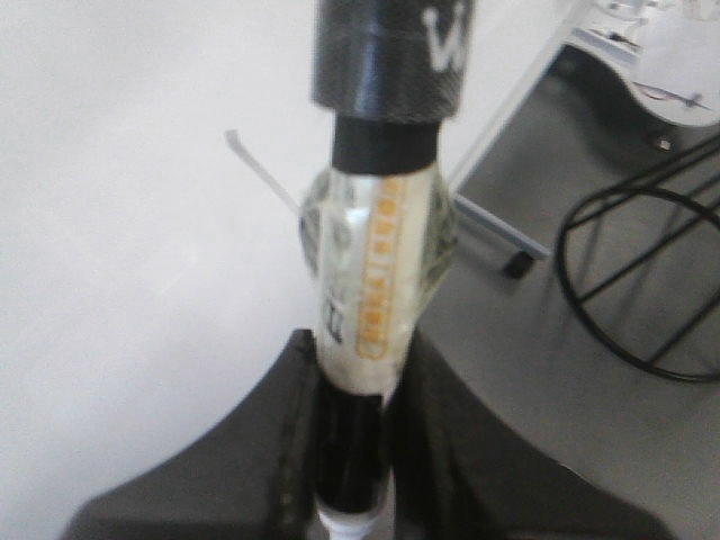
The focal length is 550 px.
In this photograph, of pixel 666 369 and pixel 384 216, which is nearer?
pixel 384 216

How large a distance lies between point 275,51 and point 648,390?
112.3 cm

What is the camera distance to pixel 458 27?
69 millimetres

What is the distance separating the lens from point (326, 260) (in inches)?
3.45

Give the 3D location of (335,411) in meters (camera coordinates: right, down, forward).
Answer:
(-0.005, 0.030, 0.100)

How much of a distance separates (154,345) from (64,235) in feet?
0.28

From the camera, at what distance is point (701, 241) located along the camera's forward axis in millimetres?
1333

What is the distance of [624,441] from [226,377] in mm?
995

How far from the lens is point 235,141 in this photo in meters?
0.33

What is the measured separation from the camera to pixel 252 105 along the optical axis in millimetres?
334

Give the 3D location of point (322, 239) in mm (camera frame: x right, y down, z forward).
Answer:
(-6, -1, 88)

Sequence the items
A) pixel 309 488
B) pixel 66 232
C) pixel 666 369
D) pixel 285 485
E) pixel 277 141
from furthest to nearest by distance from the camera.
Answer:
pixel 666 369 > pixel 277 141 > pixel 66 232 > pixel 309 488 > pixel 285 485

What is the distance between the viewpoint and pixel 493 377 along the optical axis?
3.742 feet

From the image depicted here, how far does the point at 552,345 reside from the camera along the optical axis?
1184mm

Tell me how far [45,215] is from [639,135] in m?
1.51

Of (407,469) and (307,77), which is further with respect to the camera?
(307,77)

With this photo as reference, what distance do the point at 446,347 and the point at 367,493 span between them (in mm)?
1087

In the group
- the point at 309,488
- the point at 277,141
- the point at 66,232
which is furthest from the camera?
the point at 277,141

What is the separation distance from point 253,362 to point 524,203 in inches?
42.39

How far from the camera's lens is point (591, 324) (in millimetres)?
1214

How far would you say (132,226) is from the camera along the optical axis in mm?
298

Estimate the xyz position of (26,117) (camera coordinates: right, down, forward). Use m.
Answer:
(-0.151, -0.057, 0.251)

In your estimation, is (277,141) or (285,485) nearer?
(285,485)
